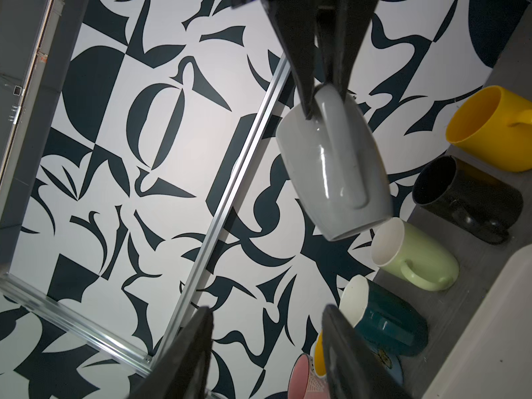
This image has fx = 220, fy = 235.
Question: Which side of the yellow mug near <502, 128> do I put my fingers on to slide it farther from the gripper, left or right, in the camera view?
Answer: Left

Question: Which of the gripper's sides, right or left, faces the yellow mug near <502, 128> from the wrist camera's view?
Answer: Right

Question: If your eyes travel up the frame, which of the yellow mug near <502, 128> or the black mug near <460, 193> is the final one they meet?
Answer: The yellow mug

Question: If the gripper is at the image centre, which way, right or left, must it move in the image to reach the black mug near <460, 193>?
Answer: Right

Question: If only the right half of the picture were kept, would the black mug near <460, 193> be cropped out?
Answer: No

